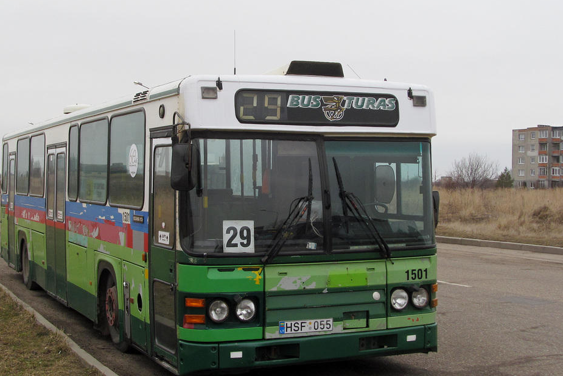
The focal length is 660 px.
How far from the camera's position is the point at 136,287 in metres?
6.58

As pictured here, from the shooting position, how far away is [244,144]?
18.3 feet

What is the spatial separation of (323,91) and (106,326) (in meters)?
4.00

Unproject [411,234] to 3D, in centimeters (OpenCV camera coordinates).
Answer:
(117, 42, 607)

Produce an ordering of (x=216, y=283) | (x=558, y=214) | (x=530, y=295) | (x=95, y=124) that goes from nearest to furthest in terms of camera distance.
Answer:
(x=216, y=283) → (x=95, y=124) → (x=530, y=295) → (x=558, y=214)

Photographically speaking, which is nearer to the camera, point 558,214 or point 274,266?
point 274,266

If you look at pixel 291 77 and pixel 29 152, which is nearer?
pixel 291 77

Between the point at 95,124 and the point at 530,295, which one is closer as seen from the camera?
the point at 95,124

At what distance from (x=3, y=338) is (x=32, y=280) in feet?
13.3

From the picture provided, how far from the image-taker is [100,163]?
25.7 feet

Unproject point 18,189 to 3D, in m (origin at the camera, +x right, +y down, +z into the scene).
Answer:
(-4.99, 0.02, 12.38)

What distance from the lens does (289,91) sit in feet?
19.0

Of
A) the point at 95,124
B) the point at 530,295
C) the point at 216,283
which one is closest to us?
the point at 216,283

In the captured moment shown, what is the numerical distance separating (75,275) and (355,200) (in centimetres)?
467

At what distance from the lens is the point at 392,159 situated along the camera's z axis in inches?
240

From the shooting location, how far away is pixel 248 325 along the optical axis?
5.45 meters

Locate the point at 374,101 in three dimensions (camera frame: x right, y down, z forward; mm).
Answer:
(844, -790, 6075)

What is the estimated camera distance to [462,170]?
2265 inches

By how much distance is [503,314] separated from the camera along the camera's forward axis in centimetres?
940

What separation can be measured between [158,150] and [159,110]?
1.21ft

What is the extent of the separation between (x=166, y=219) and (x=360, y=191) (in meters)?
1.71

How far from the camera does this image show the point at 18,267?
41.0ft

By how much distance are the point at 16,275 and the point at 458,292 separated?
8.97 metres
